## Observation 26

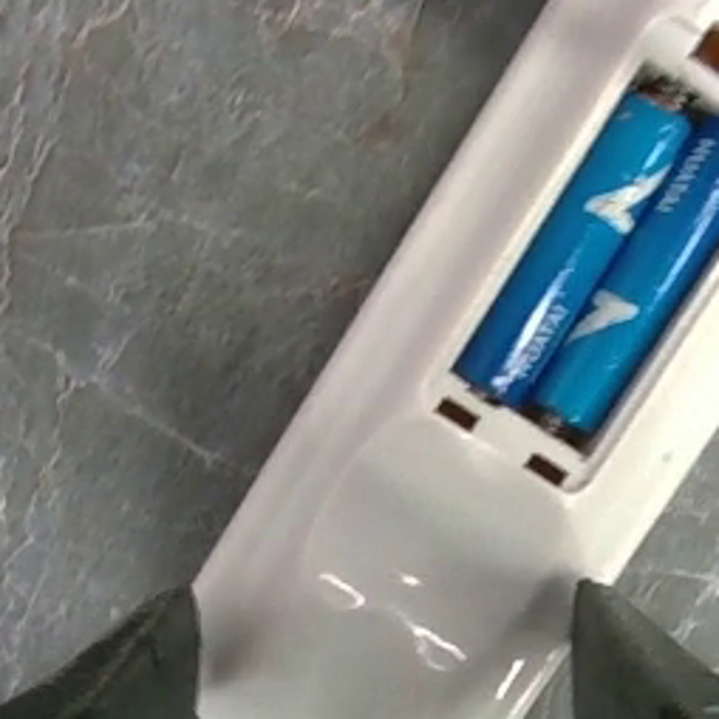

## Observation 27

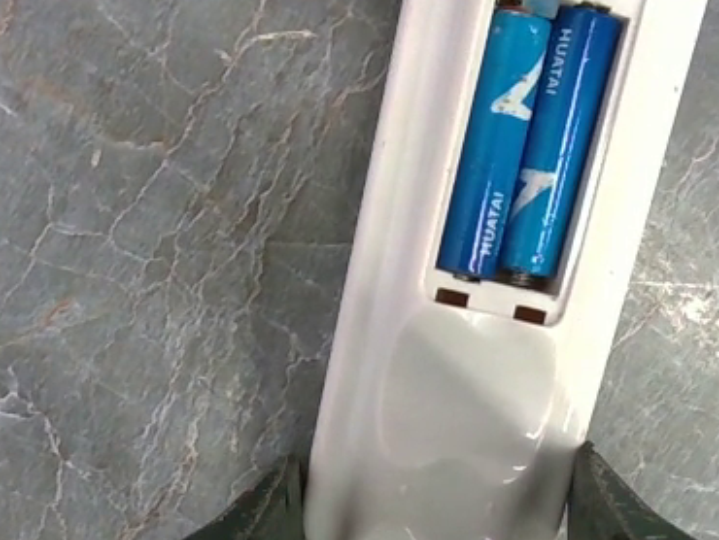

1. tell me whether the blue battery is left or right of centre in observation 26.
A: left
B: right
B: right
